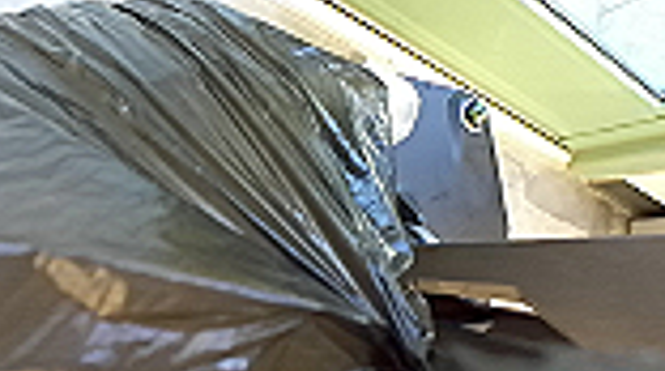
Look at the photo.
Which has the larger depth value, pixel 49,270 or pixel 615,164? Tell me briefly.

Between pixel 615,164 and pixel 49,270, the one that lies farther from the camera is pixel 615,164.

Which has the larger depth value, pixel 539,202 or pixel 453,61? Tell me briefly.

Between pixel 453,61 and pixel 539,202, the one that lies farther from the camera is pixel 539,202.

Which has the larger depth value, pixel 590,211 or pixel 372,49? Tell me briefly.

Between pixel 372,49 and pixel 590,211, the one that lies farther from the camera is pixel 590,211.

